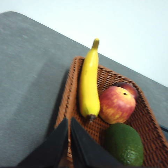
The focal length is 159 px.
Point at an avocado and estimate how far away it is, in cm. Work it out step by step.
Location: (125, 144)
Edge pixels: (104, 142), (142, 146)
Apparent size = √((142 − 104)² + (146 − 142)²) = 38 px
Real size ≈ 5.7 cm
Distance from the camera = focal length × real size / apparent size = 159 × 5.7 / 38 = 23.9 cm
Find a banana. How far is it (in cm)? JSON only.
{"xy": [89, 84], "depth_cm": 33.1}
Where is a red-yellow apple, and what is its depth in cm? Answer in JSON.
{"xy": [116, 104], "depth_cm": 29.7}
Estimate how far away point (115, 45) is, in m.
0.745
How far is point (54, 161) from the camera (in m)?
0.071
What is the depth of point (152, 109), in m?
0.513
